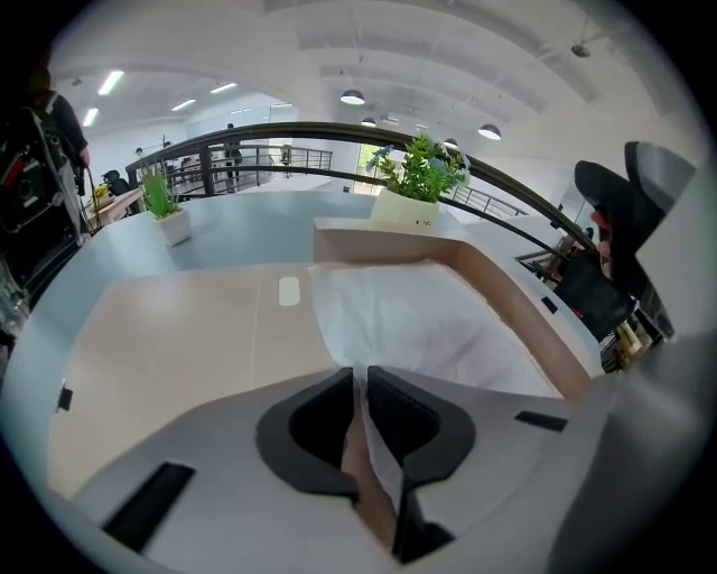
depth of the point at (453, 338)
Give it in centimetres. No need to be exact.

12 centimetres.

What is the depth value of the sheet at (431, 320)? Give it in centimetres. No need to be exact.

13 centimetres.

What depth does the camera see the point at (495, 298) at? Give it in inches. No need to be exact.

6 inches.

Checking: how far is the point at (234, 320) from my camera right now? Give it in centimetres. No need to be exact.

12 centimetres.

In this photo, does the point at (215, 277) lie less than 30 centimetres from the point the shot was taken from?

Yes.

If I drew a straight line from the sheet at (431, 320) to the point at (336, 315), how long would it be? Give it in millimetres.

78 millimetres.

